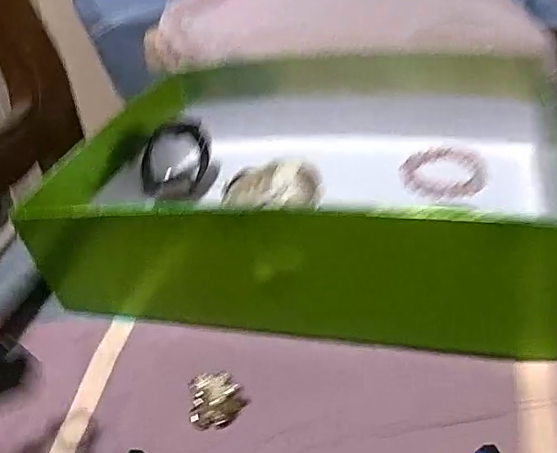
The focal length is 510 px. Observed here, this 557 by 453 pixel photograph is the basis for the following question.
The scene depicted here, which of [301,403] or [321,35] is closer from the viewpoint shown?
[301,403]

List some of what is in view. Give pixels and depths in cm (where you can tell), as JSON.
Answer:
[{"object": "rolled pink cloth", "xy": [348, 14], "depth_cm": 42.6}, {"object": "black bangle", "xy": [177, 157]}, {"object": "green box", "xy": [323, 284], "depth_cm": 20.3}, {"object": "pink bracelet", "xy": [441, 171]}]

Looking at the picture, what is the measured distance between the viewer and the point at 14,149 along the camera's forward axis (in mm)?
306

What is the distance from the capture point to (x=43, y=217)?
23.4 cm

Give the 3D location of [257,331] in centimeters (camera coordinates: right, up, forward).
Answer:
(-1.0, -4.9, 23.5)

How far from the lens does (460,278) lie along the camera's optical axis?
0.178m

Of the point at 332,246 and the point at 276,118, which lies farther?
the point at 276,118

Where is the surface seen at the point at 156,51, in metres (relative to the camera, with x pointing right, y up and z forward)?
(-0.121, 0.178, 0.473)

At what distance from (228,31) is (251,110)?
0.094 m

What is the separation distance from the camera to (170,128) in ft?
1.193

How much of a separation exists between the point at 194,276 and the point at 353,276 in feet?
0.240

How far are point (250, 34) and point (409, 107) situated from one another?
15.2 centimetres

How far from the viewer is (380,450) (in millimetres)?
174

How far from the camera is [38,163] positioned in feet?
1.071

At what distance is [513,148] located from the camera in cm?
32.3

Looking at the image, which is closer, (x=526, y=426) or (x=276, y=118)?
(x=526, y=426)

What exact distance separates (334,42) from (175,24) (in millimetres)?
180

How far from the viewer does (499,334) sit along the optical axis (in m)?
0.188
